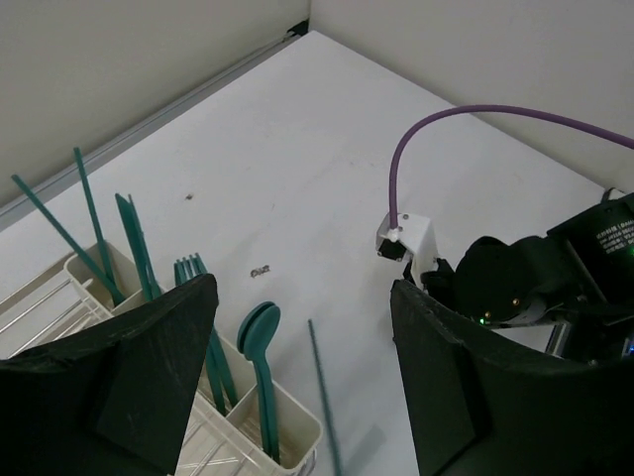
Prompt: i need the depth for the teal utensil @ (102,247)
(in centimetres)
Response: Its depth is about 34.6 centimetres.

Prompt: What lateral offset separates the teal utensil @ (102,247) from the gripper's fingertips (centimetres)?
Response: 18.7 centimetres left, approximately.

